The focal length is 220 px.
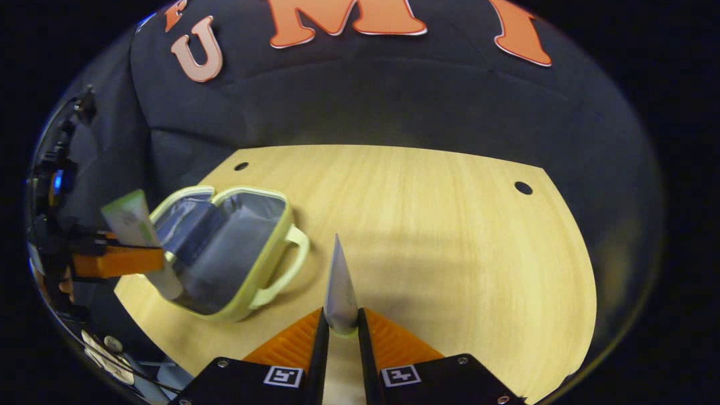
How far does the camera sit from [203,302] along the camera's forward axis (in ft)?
0.906

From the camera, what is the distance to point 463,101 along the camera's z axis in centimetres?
46.4

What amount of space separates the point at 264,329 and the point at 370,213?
1.007 feet

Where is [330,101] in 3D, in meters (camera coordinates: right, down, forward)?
(-0.070, -0.322, 0.556)

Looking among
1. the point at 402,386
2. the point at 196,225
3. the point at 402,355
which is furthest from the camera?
the point at 196,225

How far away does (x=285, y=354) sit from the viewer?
0.077m

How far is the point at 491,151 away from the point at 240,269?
72.1 centimetres

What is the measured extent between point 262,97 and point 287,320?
0.668 meters

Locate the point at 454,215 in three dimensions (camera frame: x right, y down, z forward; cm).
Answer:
(18.9, 2.3, 41.2)

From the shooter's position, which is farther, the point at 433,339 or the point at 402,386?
the point at 433,339

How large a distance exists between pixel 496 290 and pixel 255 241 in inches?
17.53

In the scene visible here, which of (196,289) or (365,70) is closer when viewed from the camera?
(196,289)

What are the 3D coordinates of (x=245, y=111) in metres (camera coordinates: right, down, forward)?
(-0.363, -0.364, 0.618)

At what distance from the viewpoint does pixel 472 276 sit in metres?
0.305

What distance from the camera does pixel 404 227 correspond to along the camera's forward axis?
400mm

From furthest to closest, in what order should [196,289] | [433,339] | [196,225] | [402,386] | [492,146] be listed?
[492,146], [196,225], [196,289], [433,339], [402,386]

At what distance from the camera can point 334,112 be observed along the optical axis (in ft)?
1.932

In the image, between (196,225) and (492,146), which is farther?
(492,146)

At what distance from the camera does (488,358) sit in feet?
0.631

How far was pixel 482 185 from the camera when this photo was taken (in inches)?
18.83

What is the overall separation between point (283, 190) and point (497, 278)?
0.512 metres

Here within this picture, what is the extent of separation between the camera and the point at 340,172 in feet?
1.863

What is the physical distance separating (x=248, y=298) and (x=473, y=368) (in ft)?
0.980
